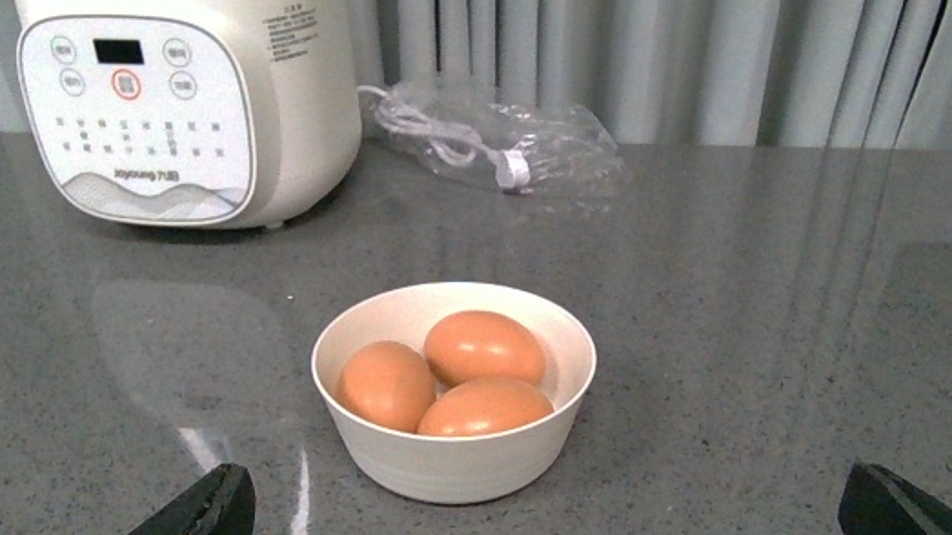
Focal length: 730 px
Operator: Quick one: lateral offset from the jaws to the white bowl at <492, 463>?
Robot: left 0.2 centimetres
Operator: How far forward along the gripper's pointing direction does the white bowl at <492, 463> sit relative to the gripper's fingertips?
Robot: 13.1 centimetres
